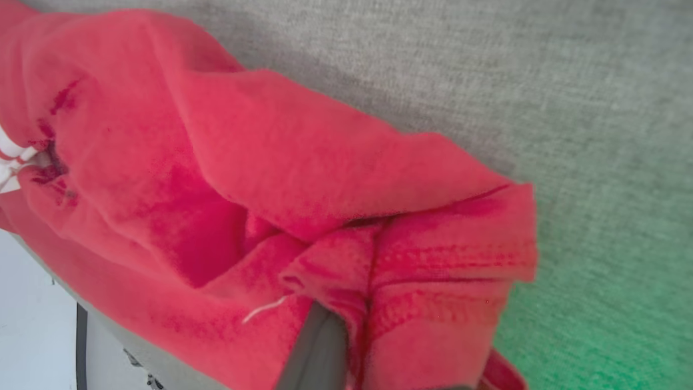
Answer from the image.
<question>please estimate depth for pixel (674, 59)
(A) 4.2 centimetres
(B) 6.3 centimetres</question>
<answer>(B) 6.3 centimetres</answer>
<question>please estimate depth for pixel (411, 39)
(A) 24.9 centimetres
(B) 9.2 centimetres
(C) 15.1 centimetres</question>
<answer>(B) 9.2 centimetres</answer>
<question>please estimate depth for pixel (526, 111)
(A) 7.8 centimetres
(B) 4.2 centimetres</question>
<answer>(A) 7.8 centimetres</answer>
<question>please estimate depth for pixel (570, 345)
(A) 19.3 centimetres
(B) 12.1 centimetres
(C) 7.6 centimetres
(D) 30.7 centimetres</question>
<answer>(C) 7.6 centimetres</answer>
<question>please estimate depth for pixel (323, 77)
(A) 10.8 centimetres
(B) 47.1 centimetres
(C) 98.3 centimetres
(D) 22.6 centimetres</question>
<answer>(A) 10.8 centimetres</answer>
<question>please estimate depth for pixel (599, 295)
(A) 7.2 centimetres
(B) 3.7 centimetres</question>
<answer>(A) 7.2 centimetres</answer>
<question>Give me the depth of pixel (538, 35).
(A) 10.9 centimetres
(B) 7.6 centimetres
(C) 15.6 centimetres</question>
<answer>(B) 7.6 centimetres</answer>
